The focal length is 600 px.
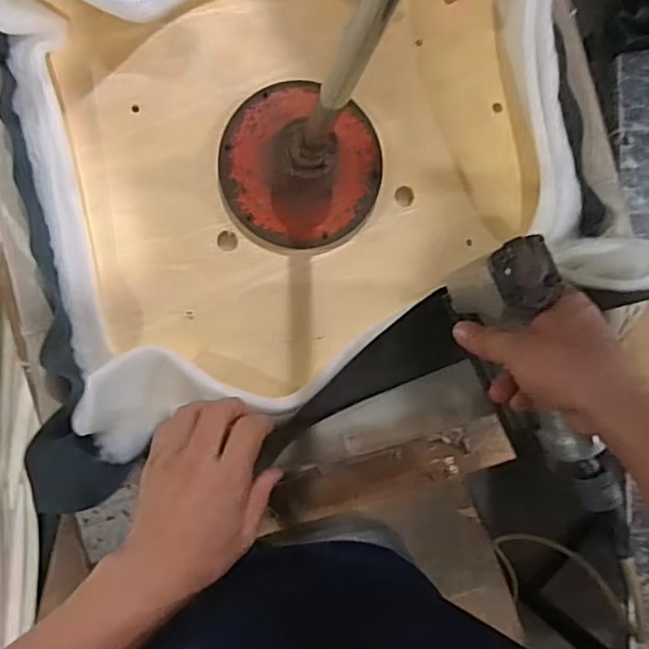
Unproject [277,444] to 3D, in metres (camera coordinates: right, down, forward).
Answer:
(-0.044, 0.107, 0.523)

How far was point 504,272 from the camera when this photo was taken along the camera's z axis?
1.430ft

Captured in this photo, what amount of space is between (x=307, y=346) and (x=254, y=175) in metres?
0.16

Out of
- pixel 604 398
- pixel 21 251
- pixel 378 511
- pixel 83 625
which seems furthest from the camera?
pixel 378 511

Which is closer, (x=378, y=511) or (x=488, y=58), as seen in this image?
(x=488, y=58)

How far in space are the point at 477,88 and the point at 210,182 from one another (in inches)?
10.62

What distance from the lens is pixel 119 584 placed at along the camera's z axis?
0.38 meters

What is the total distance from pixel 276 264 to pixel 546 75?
0.28m

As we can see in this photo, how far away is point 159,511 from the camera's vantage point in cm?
40.2

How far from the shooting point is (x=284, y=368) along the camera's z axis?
0.55m

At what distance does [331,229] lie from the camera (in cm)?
55.3

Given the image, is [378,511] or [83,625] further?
[378,511]

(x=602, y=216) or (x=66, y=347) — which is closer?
(x=66, y=347)

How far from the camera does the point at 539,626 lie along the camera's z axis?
1556 millimetres

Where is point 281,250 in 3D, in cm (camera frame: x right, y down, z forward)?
(-4.3, -6.6, 55.1)

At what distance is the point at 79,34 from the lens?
0.54 metres

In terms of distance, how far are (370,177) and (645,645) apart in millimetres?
882

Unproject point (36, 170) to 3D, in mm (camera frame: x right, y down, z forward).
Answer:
(-252, -134, 508)

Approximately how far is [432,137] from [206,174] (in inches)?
8.45

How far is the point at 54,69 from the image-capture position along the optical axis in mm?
527

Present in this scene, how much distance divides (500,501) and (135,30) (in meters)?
1.42

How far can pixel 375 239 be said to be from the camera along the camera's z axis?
0.57 metres

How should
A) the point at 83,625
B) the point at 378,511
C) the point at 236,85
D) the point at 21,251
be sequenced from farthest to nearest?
the point at 378,511 → the point at 236,85 → the point at 21,251 → the point at 83,625
